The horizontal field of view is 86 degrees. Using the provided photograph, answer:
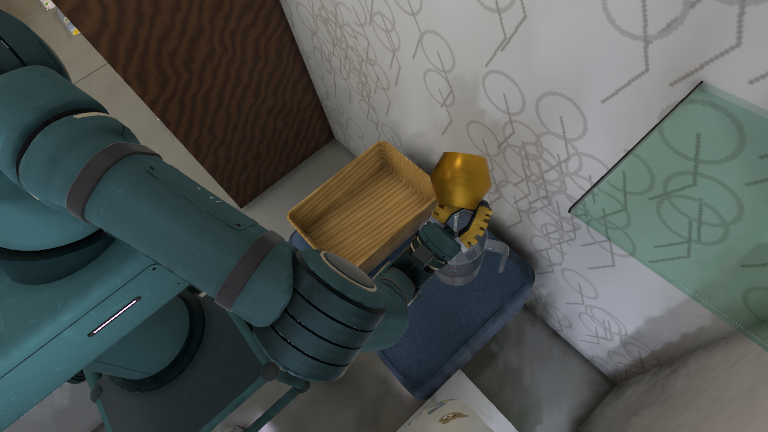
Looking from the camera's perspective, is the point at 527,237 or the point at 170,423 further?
the point at 527,237

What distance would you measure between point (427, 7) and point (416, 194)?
447mm

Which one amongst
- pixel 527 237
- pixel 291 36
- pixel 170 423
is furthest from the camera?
pixel 291 36

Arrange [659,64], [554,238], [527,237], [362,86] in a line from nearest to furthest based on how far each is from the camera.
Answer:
[659,64] < [554,238] < [527,237] < [362,86]

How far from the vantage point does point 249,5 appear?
1.081 metres

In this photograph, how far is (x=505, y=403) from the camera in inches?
42.30

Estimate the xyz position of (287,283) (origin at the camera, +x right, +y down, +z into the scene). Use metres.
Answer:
(-0.078, 0.055, 0.335)

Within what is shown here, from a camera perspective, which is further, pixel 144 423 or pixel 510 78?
pixel 144 423

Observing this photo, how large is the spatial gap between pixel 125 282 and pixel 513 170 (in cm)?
63.6

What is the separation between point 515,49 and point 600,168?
0.208 m

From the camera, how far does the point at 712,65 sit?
1.268 feet

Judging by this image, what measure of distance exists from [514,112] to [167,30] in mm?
847

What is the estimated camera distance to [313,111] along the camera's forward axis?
4.793ft

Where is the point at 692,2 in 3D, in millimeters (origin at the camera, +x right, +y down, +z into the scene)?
(273, -189, 366)

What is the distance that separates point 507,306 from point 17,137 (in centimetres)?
81.3

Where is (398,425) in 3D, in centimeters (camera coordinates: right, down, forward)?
(3.8, 55.4, 109.0)

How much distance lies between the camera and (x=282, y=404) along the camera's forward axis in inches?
33.60

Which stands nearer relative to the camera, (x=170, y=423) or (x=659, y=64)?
(x=659, y=64)

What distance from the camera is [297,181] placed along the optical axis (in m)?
1.546

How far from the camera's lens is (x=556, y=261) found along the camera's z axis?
87.5 centimetres

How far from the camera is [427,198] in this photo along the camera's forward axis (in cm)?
98.8

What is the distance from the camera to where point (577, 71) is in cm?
51.1

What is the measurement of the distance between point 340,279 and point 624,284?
61.2cm
